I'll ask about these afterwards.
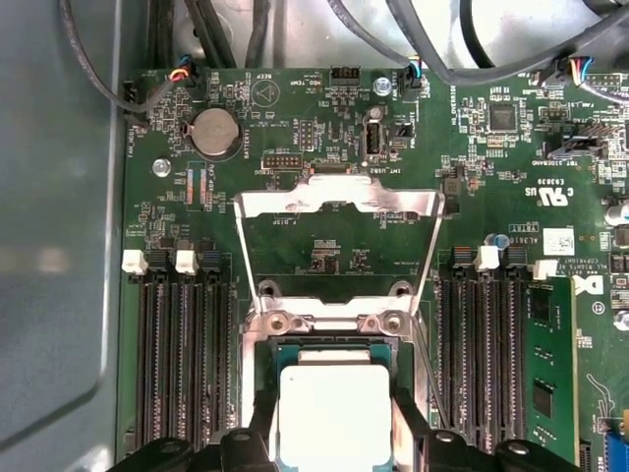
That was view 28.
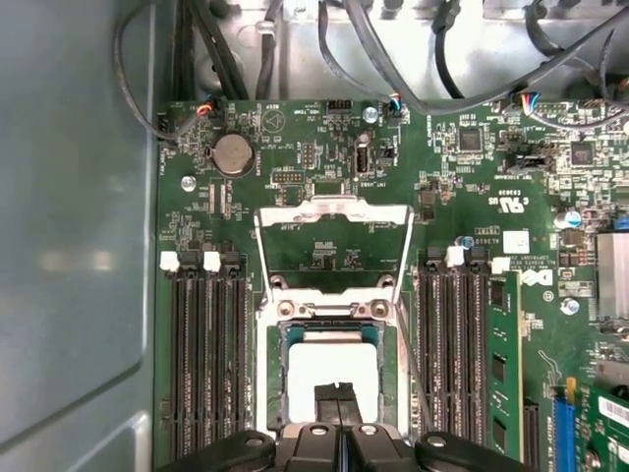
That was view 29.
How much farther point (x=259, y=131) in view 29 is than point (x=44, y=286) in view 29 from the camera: 8.1 cm.
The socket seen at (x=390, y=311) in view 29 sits 19.2 cm from the camera.
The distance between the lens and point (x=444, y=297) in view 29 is 19.4 cm.
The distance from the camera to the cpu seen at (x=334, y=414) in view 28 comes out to 14.8 cm.
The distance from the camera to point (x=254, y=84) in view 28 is 16.9 cm.
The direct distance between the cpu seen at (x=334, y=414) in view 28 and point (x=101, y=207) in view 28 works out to 12.2 cm.
